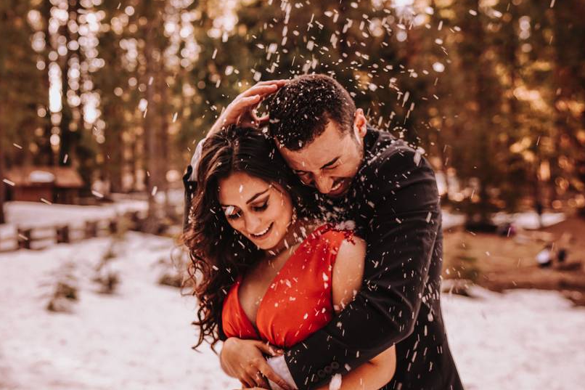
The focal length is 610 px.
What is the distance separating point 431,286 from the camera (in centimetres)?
255

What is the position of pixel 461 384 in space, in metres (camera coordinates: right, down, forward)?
(0.72, 0.81, 2.63)

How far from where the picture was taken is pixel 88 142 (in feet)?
65.0

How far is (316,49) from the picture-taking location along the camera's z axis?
7.49 metres

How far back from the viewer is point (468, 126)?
89.8 feet

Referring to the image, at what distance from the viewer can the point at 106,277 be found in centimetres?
1119

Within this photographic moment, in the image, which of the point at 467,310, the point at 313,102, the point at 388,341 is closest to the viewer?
the point at 388,341

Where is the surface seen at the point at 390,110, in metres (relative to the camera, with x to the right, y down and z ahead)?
(1.45, -1.25, 8.95)

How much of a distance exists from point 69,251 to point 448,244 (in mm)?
9273

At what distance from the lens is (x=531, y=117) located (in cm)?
2554

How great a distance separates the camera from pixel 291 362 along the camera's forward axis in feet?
6.66

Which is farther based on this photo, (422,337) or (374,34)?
(374,34)

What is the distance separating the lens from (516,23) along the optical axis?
2222cm

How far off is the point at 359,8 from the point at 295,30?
139cm

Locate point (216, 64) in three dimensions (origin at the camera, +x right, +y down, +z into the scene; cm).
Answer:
(-109, -188, 868)

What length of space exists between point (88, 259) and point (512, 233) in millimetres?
12944

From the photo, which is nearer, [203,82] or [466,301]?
[203,82]

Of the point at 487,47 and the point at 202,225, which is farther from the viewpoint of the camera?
the point at 487,47

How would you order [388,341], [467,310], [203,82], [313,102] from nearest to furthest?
1. [388,341]
2. [313,102]
3. [203,82]
4. [467,310]

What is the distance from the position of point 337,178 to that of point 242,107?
1.67ft

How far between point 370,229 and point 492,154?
63.1ft

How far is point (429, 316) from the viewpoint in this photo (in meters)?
2.52

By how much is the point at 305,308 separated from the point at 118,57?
28061mm
